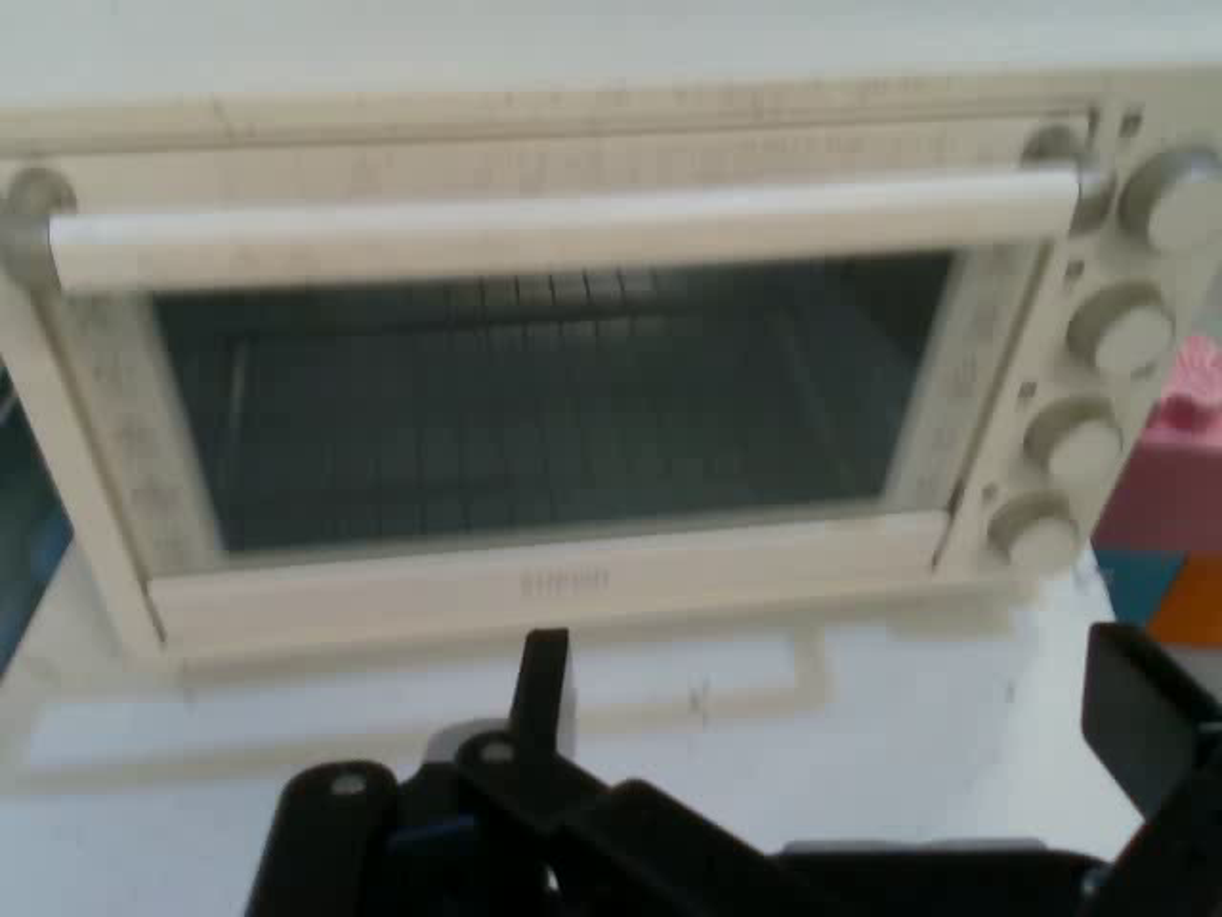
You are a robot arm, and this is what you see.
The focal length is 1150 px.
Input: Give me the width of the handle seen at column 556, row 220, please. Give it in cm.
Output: roughly 2.4cm
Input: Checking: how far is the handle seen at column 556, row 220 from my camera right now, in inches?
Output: roughly 15.0in
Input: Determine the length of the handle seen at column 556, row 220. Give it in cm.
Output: roughly 32.9cm
